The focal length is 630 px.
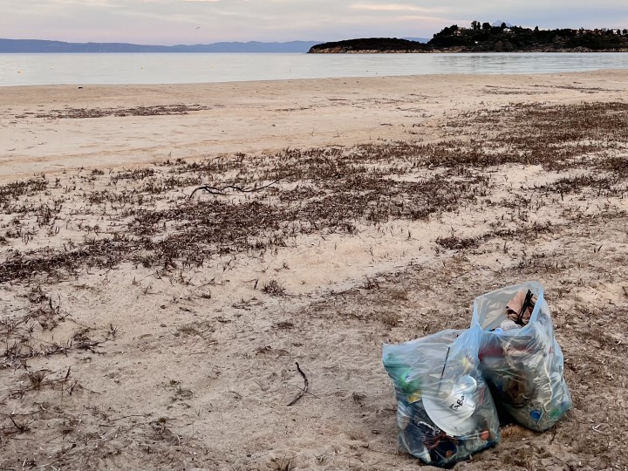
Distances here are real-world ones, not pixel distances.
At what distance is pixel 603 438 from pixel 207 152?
10.6 meters

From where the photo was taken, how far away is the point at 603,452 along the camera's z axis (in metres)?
3.32

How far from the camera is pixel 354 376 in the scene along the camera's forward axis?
4.20m

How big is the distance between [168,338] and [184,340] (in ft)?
0.40

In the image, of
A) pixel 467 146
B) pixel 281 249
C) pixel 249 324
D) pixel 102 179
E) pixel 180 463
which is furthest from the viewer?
pixel 467 146

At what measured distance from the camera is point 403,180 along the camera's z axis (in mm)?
9677

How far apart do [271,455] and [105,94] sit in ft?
86.6

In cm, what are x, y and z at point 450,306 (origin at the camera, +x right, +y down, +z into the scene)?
(113, 59, 521)

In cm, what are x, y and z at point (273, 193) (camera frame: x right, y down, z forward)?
(-57, -59, 892)

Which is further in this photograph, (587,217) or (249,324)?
(587,217)

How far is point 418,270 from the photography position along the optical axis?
19.5ft

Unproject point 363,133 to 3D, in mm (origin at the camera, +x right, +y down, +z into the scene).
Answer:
(1236, -2565, 15834)

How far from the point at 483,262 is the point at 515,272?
38cm

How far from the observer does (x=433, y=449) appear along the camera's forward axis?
3.25 m

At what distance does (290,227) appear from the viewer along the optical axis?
7.17 metres

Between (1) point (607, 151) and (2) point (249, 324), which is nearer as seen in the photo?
(2) point (249, 324)

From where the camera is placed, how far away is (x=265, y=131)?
16.5 m

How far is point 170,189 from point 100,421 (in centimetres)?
589

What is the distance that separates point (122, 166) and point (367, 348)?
797 cm

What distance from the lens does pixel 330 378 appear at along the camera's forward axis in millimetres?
4175

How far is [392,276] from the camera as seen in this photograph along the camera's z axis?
19.2 feet

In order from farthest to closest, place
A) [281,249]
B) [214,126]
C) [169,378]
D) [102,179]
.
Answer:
1. [214,126]
2. [102,179]
3. [281,249]
4. [169,378]

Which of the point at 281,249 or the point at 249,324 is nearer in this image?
the point at 249,324
